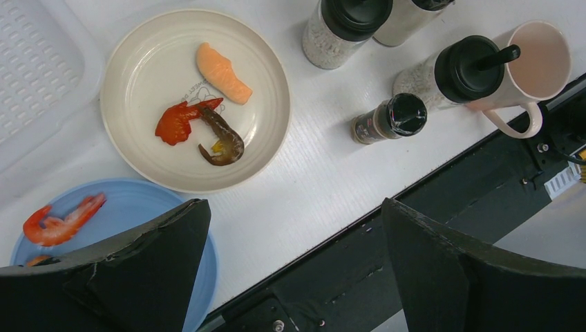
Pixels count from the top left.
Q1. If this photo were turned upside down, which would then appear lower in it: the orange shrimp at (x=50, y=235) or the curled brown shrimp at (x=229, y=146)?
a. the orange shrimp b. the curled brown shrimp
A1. b

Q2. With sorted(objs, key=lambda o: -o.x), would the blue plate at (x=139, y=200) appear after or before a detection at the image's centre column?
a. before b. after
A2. b

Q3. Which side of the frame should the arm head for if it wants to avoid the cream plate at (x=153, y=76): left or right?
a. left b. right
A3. b

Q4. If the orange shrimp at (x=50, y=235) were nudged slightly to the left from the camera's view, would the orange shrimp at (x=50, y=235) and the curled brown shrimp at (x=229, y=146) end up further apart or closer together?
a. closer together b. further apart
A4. b

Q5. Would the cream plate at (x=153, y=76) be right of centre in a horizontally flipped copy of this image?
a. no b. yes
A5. b

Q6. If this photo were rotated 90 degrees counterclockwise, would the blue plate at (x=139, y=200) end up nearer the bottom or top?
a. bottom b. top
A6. a

